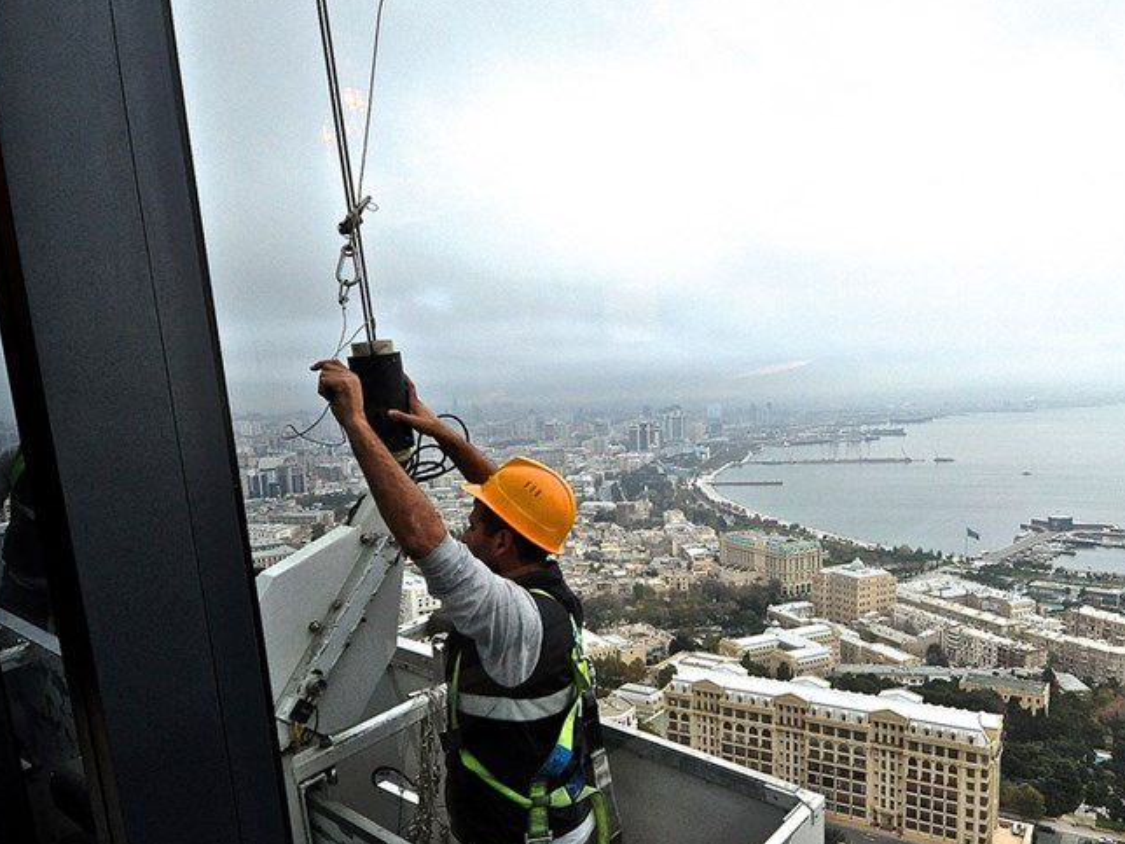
I need the width of the orange hard hat.

0.23m

How far away from the viewer does the worker @ (500, 663) sit?

2.25m

If I drew a straight line from the orange hard hat @ (530, 500) to the worker @ (500, 663), how long would it be?

0.41m

